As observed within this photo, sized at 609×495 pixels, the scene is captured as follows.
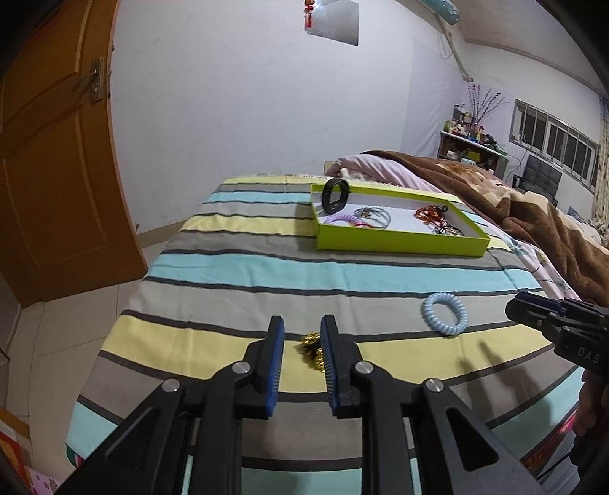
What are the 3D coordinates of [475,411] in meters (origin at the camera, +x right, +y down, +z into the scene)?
(0.138, 0.118, 0.117)

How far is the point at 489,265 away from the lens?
0.908 ft

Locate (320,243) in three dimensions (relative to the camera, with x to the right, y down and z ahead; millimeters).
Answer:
(23, -22, 274)

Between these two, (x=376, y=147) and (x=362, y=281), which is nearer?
(x=362, y=281)

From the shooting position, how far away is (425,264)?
0.271 m

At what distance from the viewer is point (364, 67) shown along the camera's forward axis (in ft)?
3.786

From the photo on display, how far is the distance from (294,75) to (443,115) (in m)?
1.781

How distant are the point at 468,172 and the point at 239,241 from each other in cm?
113.8

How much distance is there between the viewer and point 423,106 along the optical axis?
158.2 centimetres

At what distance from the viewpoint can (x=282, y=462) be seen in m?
0.101

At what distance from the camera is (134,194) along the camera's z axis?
3.253 feet

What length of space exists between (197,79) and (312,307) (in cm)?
124.3

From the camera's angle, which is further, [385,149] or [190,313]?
[385,149]

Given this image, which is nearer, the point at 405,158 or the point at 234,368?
the point at 234,368

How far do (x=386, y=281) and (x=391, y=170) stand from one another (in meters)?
0.571

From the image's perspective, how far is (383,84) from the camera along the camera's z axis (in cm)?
129.5

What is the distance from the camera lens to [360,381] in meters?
0.072

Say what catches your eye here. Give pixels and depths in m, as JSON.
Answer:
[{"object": "small gold beaded trinket", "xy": [313, 350], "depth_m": 0.168}]
